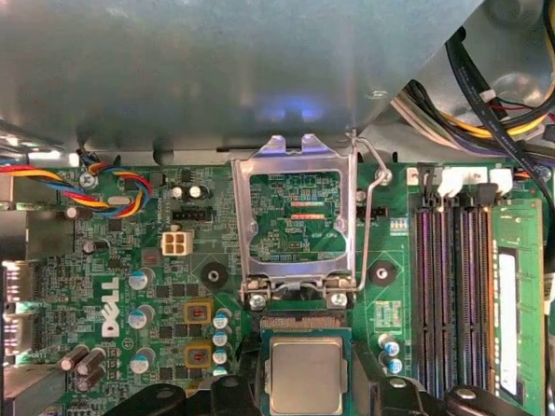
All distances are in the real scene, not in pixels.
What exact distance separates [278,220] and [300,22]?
0.364ft

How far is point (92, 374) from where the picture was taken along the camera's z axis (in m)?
0.16

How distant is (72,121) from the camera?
4.91 inches

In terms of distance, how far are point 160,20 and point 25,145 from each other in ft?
0.43

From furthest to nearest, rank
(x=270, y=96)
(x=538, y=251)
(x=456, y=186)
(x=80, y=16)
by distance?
(x=456, y=186) → (x=538, y=251) → (x=270, y=96) → (x=80, y=16)

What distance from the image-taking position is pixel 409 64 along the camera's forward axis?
80 mm

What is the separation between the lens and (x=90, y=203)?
0.353 ft

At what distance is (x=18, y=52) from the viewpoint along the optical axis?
73 millimetres

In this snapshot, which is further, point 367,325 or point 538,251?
point 367,325

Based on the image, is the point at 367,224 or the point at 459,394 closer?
the point at 459,394

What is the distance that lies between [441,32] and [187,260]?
135 millimetres

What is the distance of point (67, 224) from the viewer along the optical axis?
0.17 m

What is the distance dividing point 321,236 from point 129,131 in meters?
0.09

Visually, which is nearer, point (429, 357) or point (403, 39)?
point (403, 39)

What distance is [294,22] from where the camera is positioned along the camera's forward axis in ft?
0.21

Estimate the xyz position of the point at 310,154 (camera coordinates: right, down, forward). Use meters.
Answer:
(0.012, -0.020, 0.141)

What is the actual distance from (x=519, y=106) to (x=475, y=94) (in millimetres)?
41

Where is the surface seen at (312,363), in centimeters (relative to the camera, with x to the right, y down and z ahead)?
(1.4, 6.3, 14.9)

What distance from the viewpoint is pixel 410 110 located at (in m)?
0.16

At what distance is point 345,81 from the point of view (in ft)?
0.30

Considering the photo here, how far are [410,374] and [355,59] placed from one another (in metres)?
0.14

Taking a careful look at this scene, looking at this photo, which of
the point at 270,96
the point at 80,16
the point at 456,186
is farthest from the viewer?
the point at 456,186

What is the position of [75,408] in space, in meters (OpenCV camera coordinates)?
(-0.090, 0.089, 0.165)
